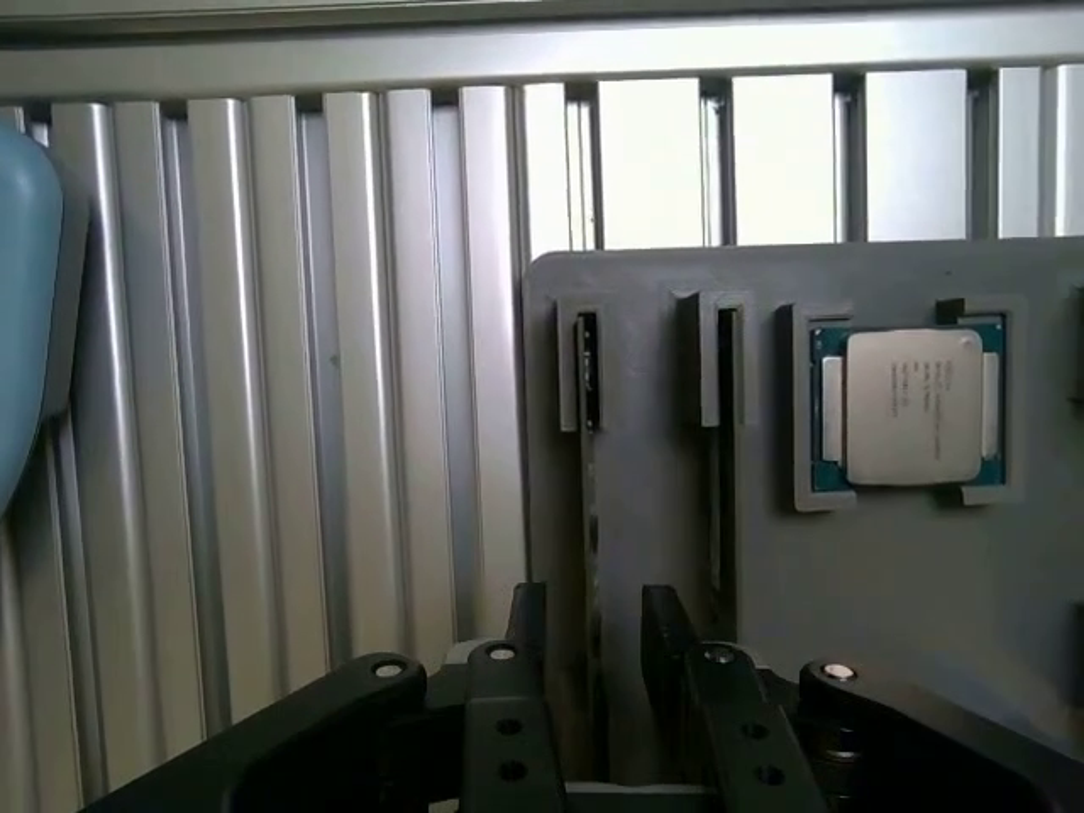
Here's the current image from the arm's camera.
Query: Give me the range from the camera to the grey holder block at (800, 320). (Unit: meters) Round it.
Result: Roughly 0.18 m
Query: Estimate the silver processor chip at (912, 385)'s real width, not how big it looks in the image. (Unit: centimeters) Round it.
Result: Roughly 4 cm
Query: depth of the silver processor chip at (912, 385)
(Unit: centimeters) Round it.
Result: Roughly 18 cm
